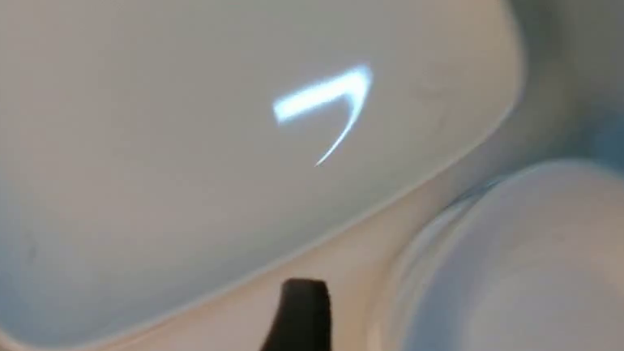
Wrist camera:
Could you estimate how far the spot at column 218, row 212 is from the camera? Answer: About 28.9 cm.
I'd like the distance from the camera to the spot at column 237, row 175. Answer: About 29.3 cm.
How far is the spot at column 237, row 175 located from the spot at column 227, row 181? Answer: About 0.5 cm.
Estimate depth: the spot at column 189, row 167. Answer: About 29.0 cm.
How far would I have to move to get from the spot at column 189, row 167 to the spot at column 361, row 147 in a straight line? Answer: About 7.0 cm.
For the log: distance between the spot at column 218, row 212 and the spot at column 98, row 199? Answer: About 4.7 cm.
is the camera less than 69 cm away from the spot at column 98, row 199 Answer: Yes.
